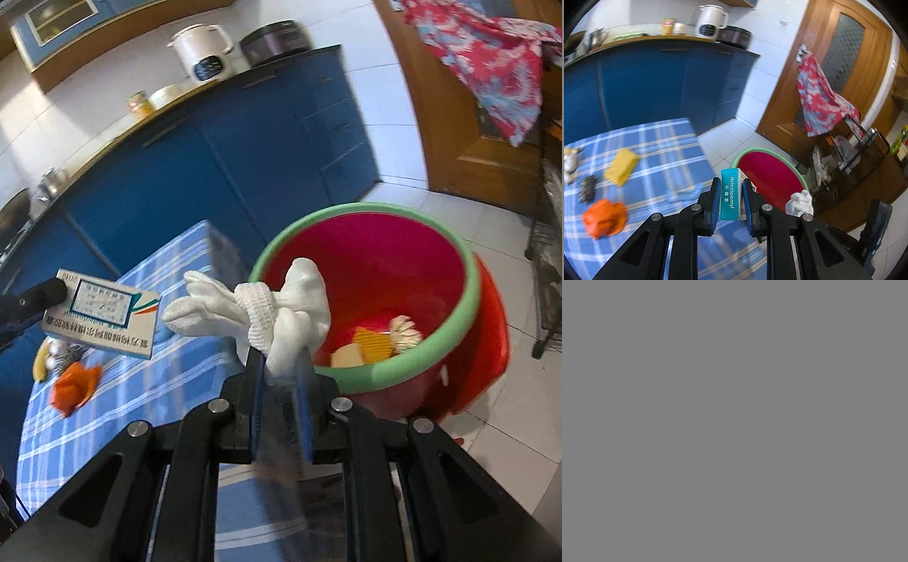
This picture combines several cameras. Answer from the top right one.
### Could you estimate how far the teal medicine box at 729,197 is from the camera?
about 10.4 centimetres

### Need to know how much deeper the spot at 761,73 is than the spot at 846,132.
about 38.3 centimetres

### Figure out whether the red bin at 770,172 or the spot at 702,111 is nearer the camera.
the red bin at 770,172

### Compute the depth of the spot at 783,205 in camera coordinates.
about 43.1 centimetres

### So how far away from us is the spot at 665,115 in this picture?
about 69.7 centimetres

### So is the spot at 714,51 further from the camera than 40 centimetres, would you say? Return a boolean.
true

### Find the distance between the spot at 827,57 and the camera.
about 68.1 centimetres

